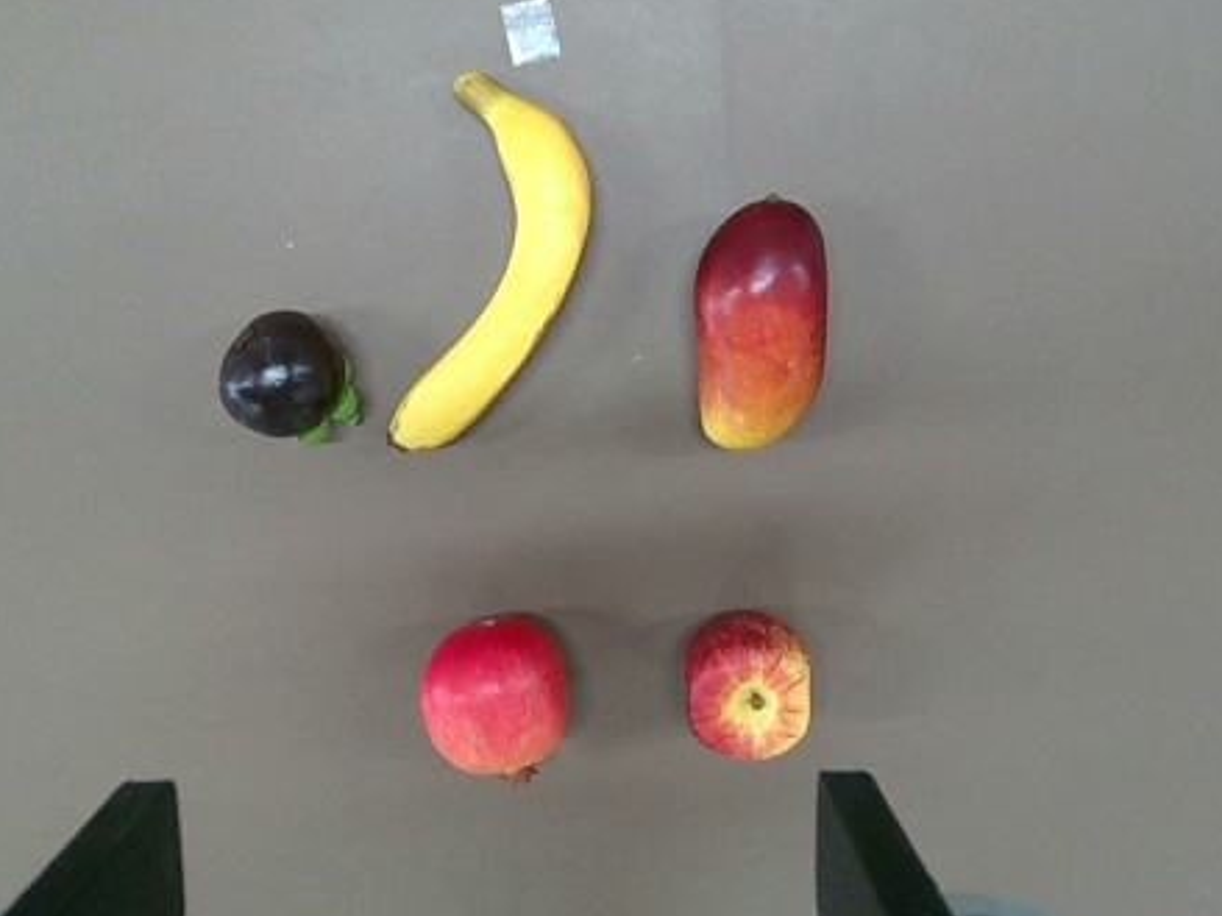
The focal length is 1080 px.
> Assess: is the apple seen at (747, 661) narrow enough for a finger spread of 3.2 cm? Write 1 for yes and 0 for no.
0
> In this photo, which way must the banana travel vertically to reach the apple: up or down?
Down.
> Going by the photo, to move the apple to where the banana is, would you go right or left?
Left.
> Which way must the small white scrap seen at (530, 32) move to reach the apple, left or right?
Right.
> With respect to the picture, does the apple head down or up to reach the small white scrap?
Up.
